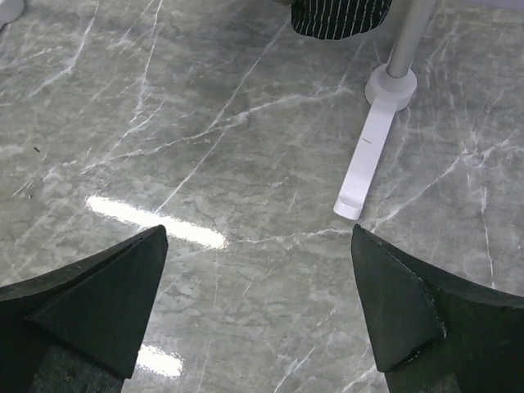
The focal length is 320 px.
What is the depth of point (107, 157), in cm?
41.0
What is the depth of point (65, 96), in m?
0.442
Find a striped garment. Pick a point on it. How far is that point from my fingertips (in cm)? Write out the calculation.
Where the fingertips would meet: at (256, 234), depth ≈ 14.9 cm
Striped garment: at (322, 20), depth ≈ 19.8 cm
Forward = object depth − fingertip depth = 19.8 − 14.9 = 4.9 cm
Right of the fingertips ≈ 3.9 cm
Down from the fingertips ≈ -12.6 cm
Distance = √(forward² + right² + down²) = √(4.9² + 3.9² + (-12.6)²) = 14.1 cm
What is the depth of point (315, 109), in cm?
42.0
